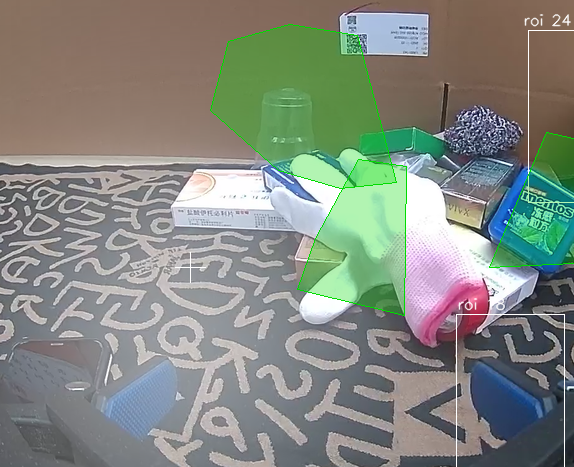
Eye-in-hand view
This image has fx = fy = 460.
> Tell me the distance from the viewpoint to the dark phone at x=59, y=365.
The camera is 9.4 in from the dark phone at x=59, y=365.
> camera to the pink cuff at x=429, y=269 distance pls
About 9.2 in from the camera.
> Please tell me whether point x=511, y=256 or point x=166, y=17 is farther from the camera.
Point x=166, y=17 is farther.
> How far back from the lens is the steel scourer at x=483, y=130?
Close to 14.3 in.
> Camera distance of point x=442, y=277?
It's roughly 8.9 in from the lens.
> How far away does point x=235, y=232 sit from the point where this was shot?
The camera is 14.0 in from point x=235, y=232.
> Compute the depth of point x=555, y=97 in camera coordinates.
About 14.5 in.
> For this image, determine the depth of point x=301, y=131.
The camera is 16.3 in from point x=301, y=131.
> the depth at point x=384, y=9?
Depth: 14.3 in.
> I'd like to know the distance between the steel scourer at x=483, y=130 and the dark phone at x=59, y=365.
That's roughly 14.4 in.
